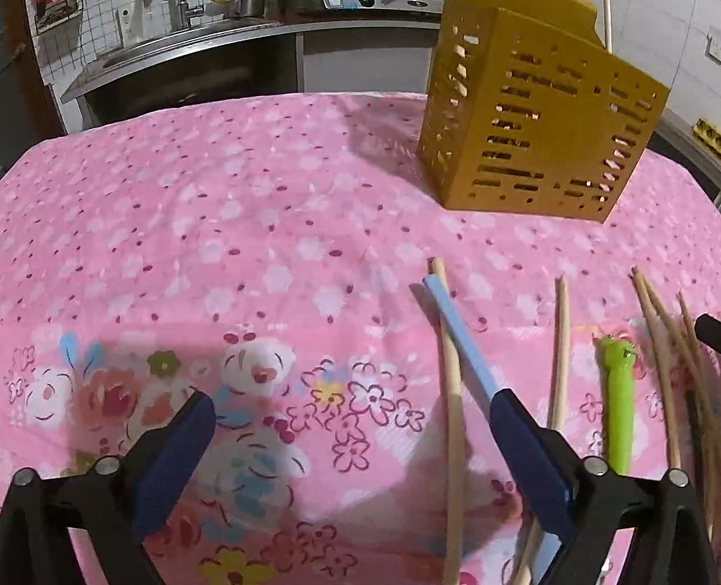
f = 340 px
Can you tell me whether the green frog-handled utensil at 617,407 or the gold slotted utensil holder at 534,129 is closer to the camera? Answer: The green frog-handled utensil.
Looking at this photo, is the light blue utensil at 456,328 or the pink floral tablecloth at 239,223 farther from where the picture was taken? Answer: The pink floral tablecloth.
What is the distance between the camera and point 591,335? Answer: 15.7 cm.
Which one's further back, point 156,231 or point 499,440? Answer: Point 156,231.
the depth at point 475,32? Answer: 13.3 cm.
What's the camera depth reading for point 364,180? Answer: 21.6 cm.
Is distance camera to point 496,436 smaller than 20 cm? Reply YES or NO. Answer: YES.
